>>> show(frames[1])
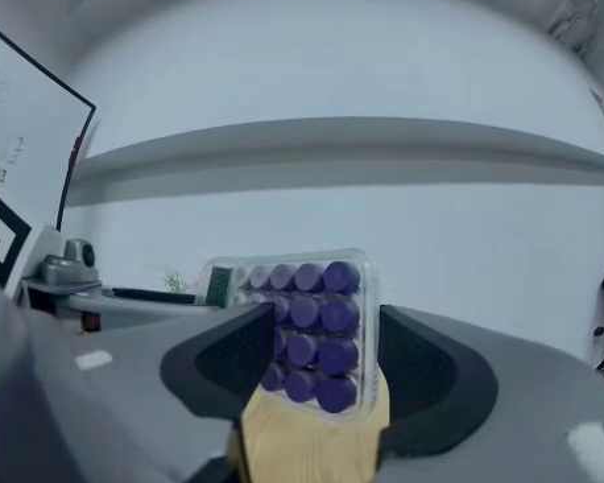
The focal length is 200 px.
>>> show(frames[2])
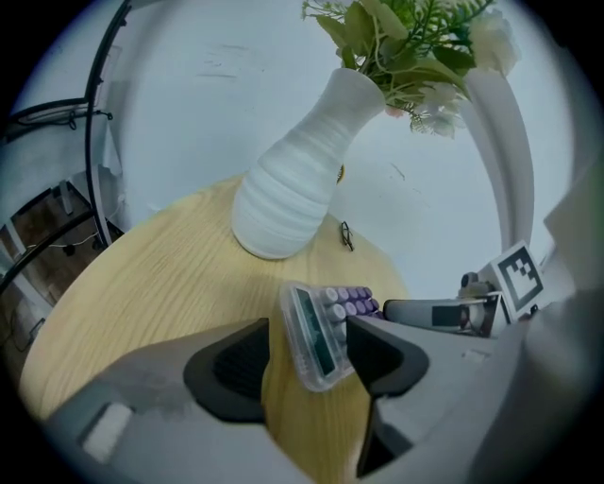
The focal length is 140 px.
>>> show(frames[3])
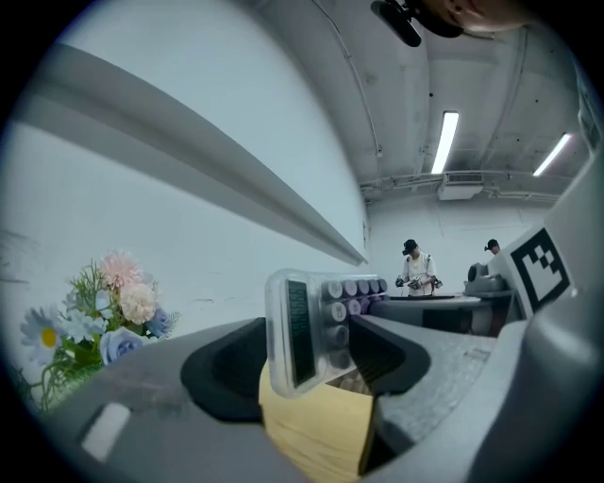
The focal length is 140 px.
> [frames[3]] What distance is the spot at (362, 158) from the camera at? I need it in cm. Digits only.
214.1
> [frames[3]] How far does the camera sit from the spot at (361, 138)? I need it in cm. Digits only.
176.9
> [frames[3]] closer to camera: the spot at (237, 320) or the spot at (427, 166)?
spot at (237, 320)
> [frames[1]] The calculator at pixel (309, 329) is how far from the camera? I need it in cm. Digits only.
10.1
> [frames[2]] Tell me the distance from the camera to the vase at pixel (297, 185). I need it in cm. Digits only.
10.8
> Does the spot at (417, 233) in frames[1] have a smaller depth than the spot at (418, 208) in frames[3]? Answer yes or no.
yes
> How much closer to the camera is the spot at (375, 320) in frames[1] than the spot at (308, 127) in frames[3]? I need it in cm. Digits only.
73.9
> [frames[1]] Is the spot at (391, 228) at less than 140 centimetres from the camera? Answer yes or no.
yes
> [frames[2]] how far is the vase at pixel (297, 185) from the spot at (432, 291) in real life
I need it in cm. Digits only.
102.2
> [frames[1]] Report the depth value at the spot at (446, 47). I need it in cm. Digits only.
46.1
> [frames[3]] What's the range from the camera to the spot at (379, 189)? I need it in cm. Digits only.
282.8
